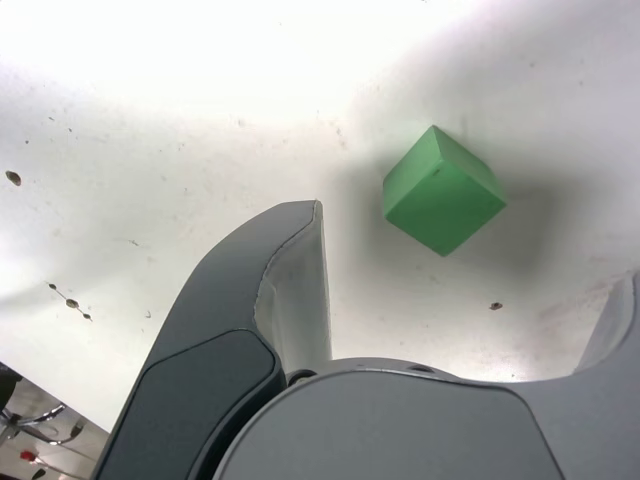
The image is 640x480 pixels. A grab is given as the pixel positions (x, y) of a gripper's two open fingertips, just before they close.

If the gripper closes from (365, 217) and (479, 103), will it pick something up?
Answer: Yes

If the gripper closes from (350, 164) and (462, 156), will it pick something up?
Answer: No

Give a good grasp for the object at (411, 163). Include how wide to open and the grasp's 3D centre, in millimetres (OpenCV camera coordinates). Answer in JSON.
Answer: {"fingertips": [[387, 238], [496, 107]], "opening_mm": 89, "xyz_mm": [62, -31, 204]}

